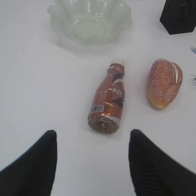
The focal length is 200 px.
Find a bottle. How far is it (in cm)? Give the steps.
Position in the image: (107, 103)
Edges: (95, 93), (124, 100)
Size in the image = √((124 - 95)² + (100 - 93)²) = 30 px
Real size ≈ 5.4 cm
Depth = focal length × real size / size in the image = 200 × 5.4 / 30 = 36.0 cm
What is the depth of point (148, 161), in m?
0.088
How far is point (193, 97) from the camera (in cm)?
42.8
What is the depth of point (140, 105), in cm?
41.2
